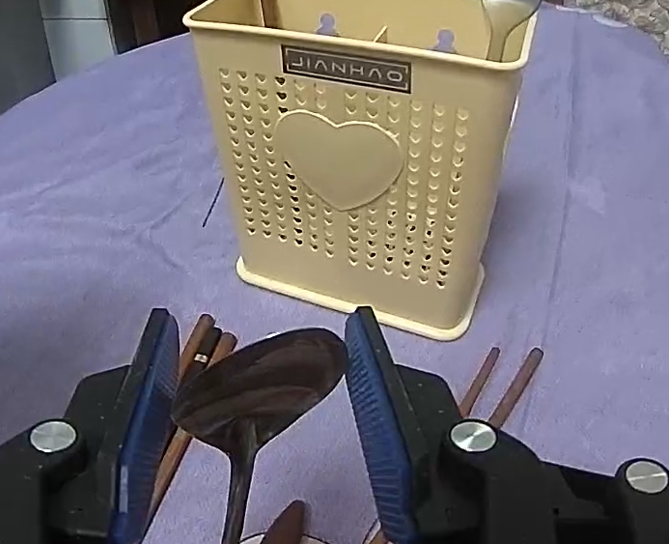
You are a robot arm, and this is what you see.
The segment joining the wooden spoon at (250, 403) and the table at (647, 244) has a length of 31.5 cm.
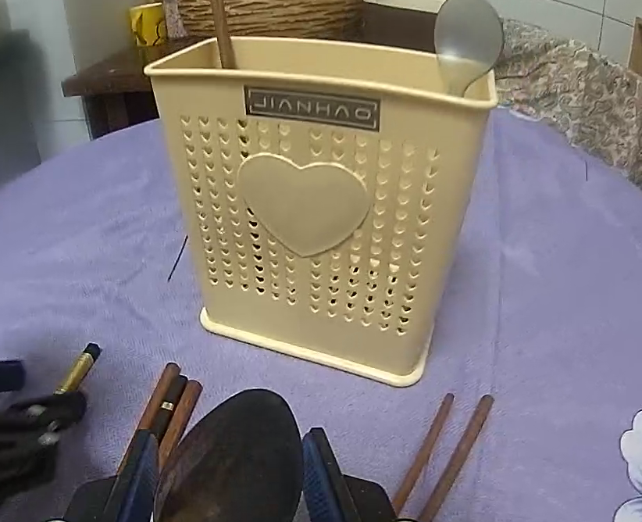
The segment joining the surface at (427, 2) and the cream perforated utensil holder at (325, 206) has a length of 60.4 cm.
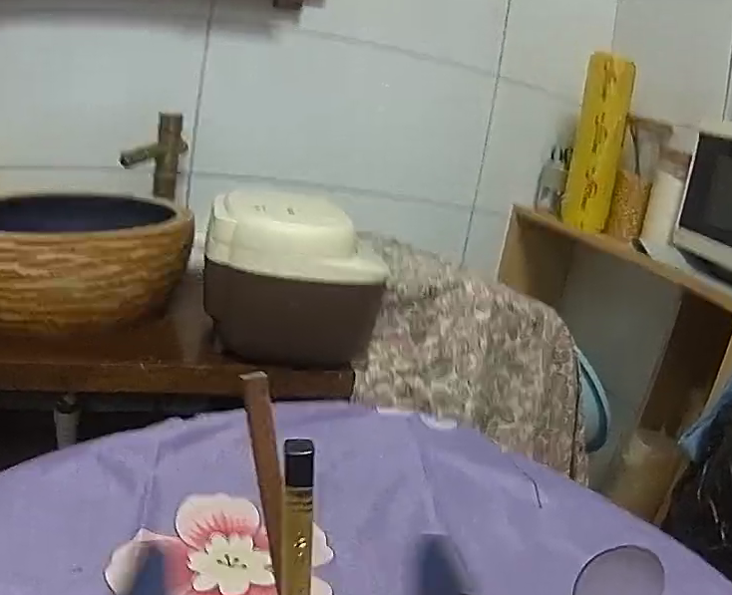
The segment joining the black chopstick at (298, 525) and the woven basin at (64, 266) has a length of 61.1 cm.
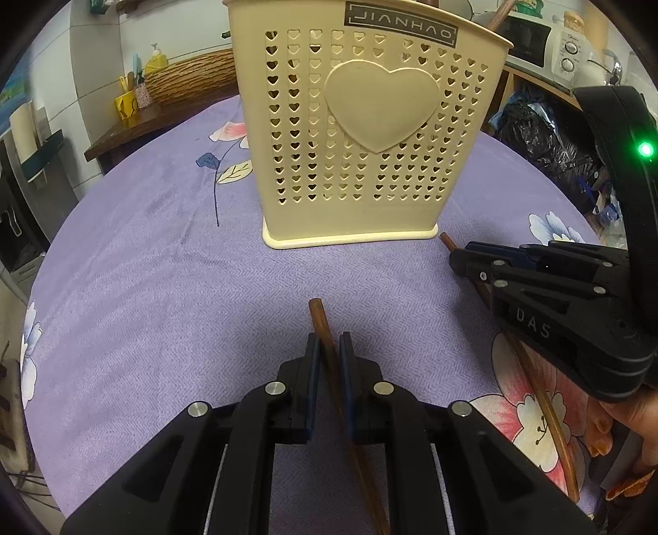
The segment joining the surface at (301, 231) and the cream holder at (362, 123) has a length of 8.1 cm.
